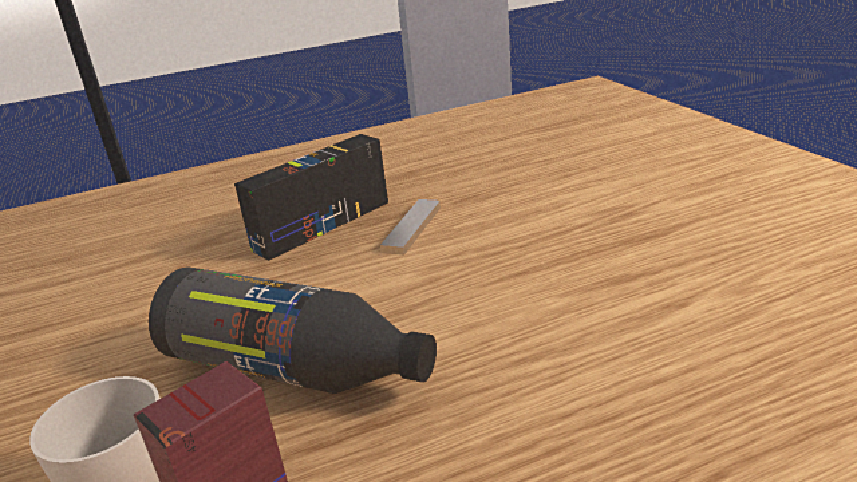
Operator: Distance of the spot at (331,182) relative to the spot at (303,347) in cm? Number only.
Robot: 26
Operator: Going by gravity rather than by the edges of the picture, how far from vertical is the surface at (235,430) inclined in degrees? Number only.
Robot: 0
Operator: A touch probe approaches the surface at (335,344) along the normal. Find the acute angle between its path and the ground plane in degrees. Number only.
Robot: 32
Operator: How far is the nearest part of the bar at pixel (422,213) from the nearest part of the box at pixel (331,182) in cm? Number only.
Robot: 4
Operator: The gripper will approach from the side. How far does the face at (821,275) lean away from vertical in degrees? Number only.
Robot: 90
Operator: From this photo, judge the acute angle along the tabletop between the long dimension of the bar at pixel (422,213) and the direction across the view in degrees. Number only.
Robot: 69
